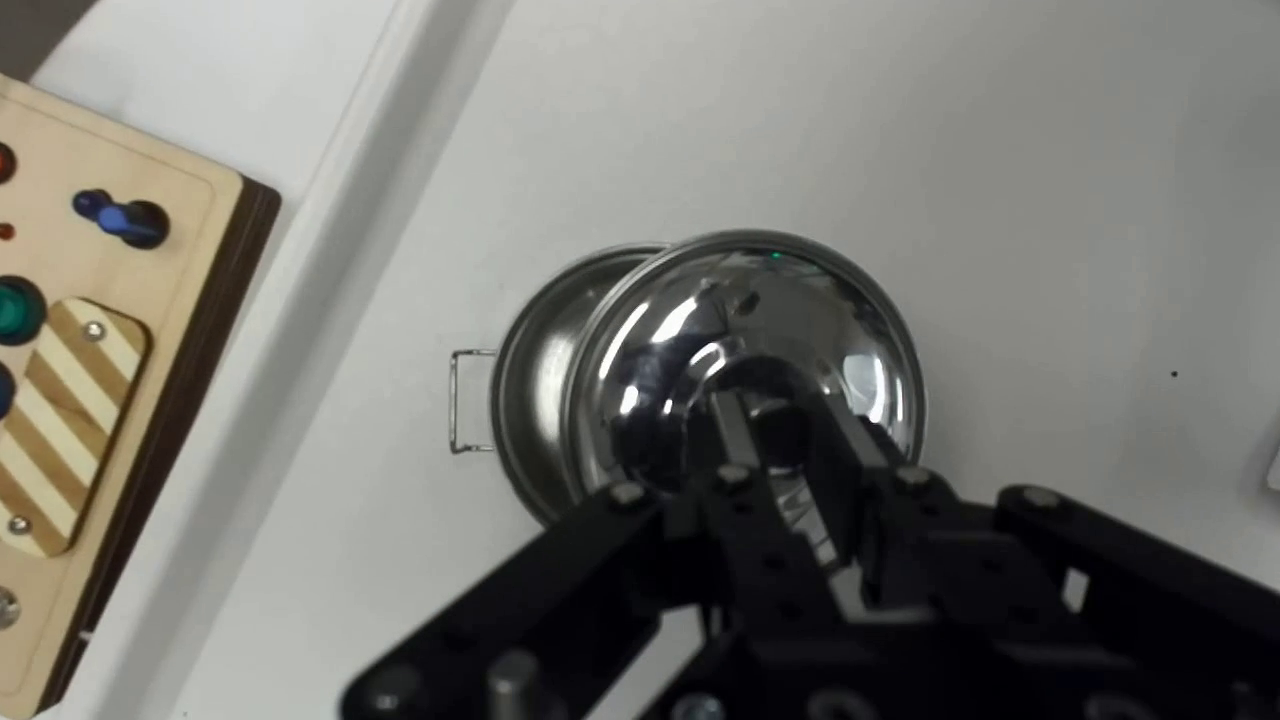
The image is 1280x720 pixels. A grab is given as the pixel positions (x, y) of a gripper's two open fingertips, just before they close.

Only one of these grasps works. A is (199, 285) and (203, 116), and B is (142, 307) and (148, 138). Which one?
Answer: B

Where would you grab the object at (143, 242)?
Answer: [[143, 269], [148, 177]]

